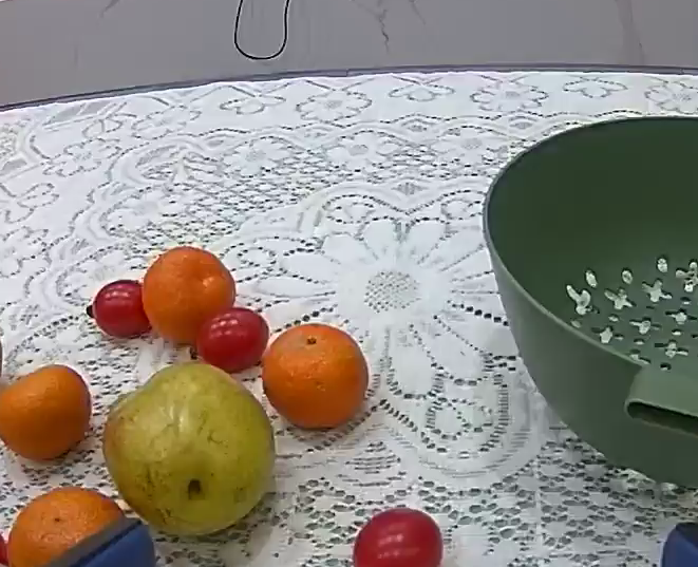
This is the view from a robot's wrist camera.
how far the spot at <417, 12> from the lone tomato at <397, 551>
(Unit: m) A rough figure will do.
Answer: 1.68 m
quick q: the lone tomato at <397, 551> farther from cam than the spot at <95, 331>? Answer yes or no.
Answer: no
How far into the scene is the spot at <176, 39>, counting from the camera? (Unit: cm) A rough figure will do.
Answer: 188 cm
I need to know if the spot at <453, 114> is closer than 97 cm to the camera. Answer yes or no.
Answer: yes
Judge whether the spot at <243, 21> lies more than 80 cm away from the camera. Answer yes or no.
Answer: yes
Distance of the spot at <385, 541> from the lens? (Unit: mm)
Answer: 259 mm
